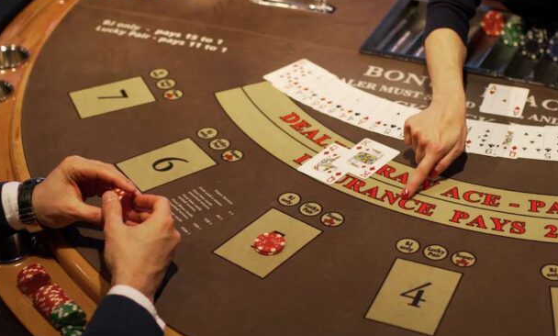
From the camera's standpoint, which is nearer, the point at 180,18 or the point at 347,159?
the point at 347,159

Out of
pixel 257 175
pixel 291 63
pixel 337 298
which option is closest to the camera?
pixel 337 298

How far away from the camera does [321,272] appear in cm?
133

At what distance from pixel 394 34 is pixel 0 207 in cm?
114

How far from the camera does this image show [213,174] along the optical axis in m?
1.57

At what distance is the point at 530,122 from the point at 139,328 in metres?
1.00

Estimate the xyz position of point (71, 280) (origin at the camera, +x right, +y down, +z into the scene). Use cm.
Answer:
(-35, 19, 138)

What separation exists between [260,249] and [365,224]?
0.20 m

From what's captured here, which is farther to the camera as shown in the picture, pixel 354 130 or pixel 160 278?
pixel 354 130

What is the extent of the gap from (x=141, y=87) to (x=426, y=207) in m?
0.75

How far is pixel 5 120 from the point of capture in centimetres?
178

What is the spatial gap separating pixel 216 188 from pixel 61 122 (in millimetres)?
431

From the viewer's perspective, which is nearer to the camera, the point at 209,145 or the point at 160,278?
the point at 160,278

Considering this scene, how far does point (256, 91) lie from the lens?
1.86m

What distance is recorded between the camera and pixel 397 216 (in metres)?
1.46

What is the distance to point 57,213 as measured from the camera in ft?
4.60

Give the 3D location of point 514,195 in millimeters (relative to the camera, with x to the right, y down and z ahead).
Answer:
(441, 51, 1523)

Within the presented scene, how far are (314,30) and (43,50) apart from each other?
69 centimetres

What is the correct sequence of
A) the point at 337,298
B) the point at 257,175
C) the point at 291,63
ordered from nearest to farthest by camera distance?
the point at 337,298 < the point at 257,175 < the point at 291,63

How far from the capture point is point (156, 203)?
1357 mm

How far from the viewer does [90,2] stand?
7.47ft

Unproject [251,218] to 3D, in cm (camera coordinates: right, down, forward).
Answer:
(-5, 9, 145)

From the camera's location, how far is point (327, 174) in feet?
5.16
